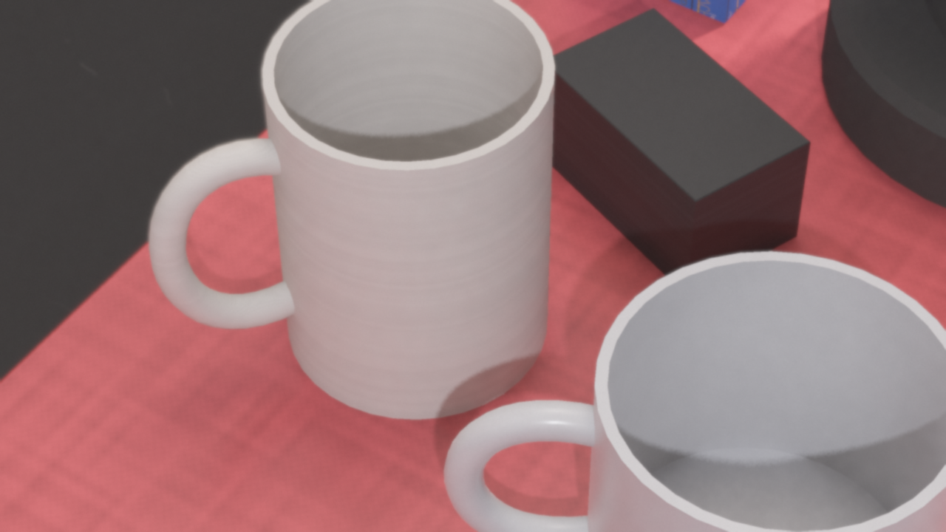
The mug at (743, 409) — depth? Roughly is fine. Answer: From the lens, the mug at (743, 409) is about 59 cm away.
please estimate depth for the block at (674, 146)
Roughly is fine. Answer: The camera is separated from the block at (674, 146) by 63 cm.
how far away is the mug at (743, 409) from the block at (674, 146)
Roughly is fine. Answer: A string stretched from the block at (674, 146) to the mug at (743, 409) would measure 9 cm.
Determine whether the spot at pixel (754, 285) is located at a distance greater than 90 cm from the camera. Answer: no
